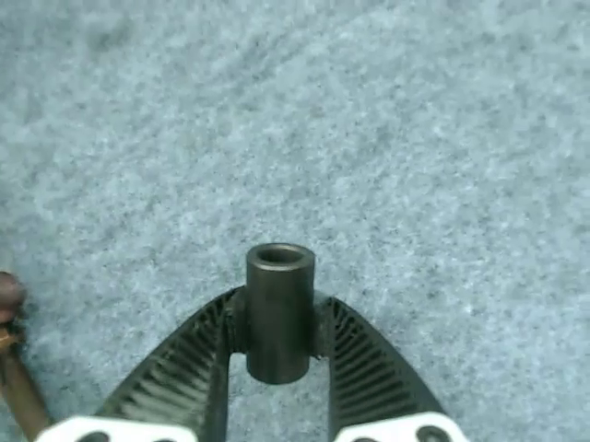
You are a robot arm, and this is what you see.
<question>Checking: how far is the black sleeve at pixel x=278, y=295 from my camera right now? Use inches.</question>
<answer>about 4.1 in</answer>
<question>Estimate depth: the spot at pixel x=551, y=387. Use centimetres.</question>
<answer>about 13.7 cm</answer>
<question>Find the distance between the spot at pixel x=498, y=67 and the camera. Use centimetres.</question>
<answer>about 13.3 cm</answer>
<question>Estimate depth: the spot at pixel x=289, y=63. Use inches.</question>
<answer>about 5.5 in</answer>
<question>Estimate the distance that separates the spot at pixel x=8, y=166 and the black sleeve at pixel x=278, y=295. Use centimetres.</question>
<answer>about 12.2 cm</answer>
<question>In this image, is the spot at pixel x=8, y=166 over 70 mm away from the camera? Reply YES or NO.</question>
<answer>YES</answer>
